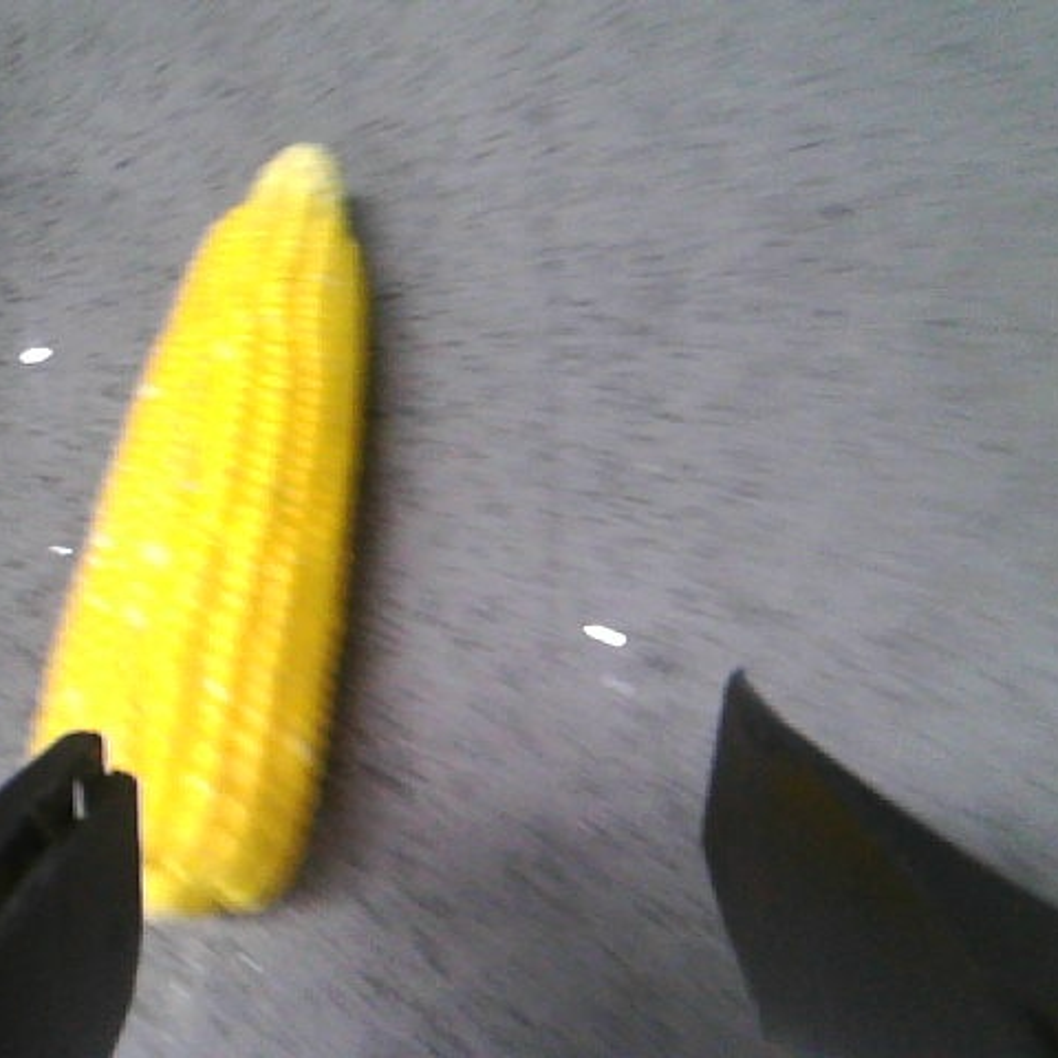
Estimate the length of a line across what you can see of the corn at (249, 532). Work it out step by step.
Actual size ≈ 5.2 cm
Edges: (96, 512), (347, 546)
Size in pixels = √((347 − 96)² + (546 − 512)²) = 253 px
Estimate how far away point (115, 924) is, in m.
0.109
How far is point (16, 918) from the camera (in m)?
0.087
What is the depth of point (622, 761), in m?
0.223
